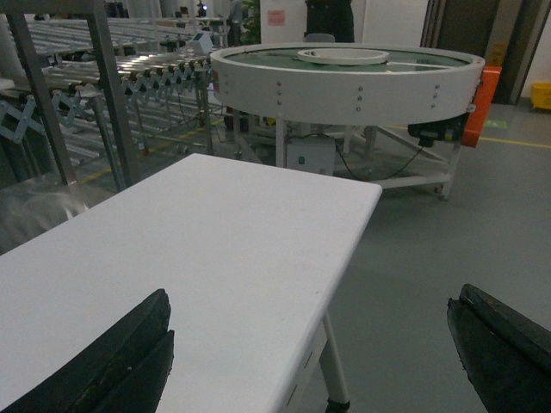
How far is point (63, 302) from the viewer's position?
449 millimetres

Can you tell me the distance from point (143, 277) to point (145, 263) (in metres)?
0.03

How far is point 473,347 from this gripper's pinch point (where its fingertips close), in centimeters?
4.5

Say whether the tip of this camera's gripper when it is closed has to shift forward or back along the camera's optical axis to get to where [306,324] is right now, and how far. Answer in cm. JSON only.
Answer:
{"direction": "forward", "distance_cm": 31.6}

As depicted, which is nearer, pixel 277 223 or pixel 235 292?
pixel 235 292

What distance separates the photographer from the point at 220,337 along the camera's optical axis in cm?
40.0

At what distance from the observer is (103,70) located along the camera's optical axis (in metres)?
1.00

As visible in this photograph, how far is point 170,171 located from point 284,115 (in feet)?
3.25

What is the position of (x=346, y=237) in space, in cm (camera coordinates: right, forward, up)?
(10.6, 58.1, -3.6)

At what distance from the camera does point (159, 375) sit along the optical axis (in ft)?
0.31

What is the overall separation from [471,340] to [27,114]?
5.876 feet

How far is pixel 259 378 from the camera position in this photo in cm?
35.5

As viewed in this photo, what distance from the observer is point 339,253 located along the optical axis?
54.1 centimetres

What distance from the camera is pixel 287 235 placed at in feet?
1.93

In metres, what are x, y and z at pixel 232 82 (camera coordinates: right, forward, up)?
(-0.266, 1.822, 0.701)

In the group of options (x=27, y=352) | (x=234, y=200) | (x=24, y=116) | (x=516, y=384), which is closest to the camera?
(x=516, y=384)

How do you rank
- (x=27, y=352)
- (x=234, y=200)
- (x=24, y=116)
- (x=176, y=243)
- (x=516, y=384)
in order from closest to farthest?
1. (x=516, y=384)
2. (x=27, y=352)
3. (x=176, y=243)
4. (x=234, y=200)
5. (x=24, y=116)

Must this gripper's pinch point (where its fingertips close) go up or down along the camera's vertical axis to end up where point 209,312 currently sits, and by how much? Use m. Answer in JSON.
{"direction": "down", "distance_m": 0.099}

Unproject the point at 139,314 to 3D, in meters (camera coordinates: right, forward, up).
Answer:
(-0.036, 0.086, -0.025)

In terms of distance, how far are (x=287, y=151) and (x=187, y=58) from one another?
48.82 inches

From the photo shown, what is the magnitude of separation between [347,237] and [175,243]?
283 millimetres

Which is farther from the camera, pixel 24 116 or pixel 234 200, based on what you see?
pixel 24 116

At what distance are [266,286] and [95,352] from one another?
0.41 metres

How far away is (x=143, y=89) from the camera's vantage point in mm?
1994

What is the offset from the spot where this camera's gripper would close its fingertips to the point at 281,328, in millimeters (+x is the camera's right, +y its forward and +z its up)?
(-10, 310, -111)

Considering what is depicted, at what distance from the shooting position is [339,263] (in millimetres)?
521

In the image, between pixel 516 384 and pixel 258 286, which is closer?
pixel 516 384
